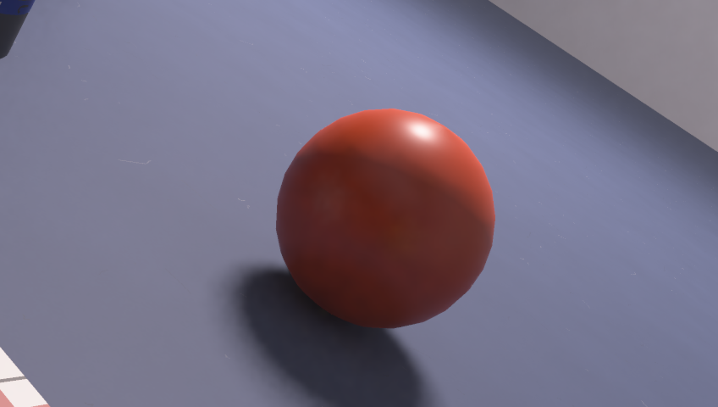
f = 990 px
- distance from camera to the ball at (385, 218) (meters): 0.23
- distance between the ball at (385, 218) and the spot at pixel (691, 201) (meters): 0.96
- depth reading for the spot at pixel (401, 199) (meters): 0.23
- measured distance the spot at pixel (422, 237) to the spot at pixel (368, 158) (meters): 0.02
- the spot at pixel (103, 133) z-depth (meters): 0.28
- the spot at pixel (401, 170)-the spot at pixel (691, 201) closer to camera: spot at pixel (401, 170)
